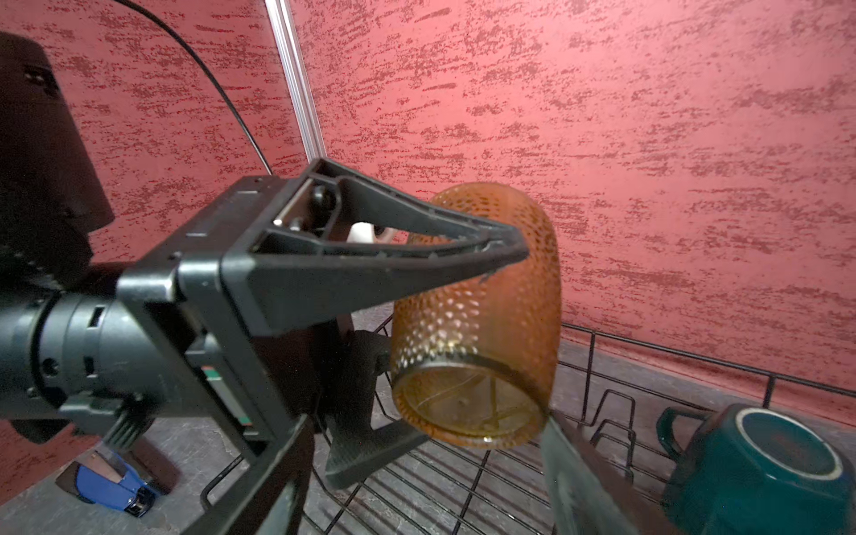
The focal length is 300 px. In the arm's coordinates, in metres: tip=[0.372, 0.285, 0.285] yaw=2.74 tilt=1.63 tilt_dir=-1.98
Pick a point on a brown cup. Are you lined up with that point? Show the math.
Brown cup: at (477, 324)
Spot straight below the gripper: (419, 431)
Offset right in the picture ≈ 0.021 m
Offset up in the picture ≈ 0.007 m
Picture right, in the arm's axes = (cos(yaw), sin(yaw)) = (cos(2.74), sin(2.74)) = (-0.920, 0.391)
Picture up, in the arm's axes = (-sin(yaw), cos(yaw)) = (-0.391, -0.920)
Move = offset right × picture right + offset up × picture up = 0.021 × (-0.920, 0.391) + 0.007 × (-0.391, -0.920) = (-0.022, 0.002) m
New position = tip + move = (0.372, 0.285) + (-0.022, 0.002) = (0.350, 0.287) m
Length of the move = √((-0.022)² + 0.002²) = 0.022 m
Lined up (within 0.02 m)? 0.022 ≥ 0.02, so no
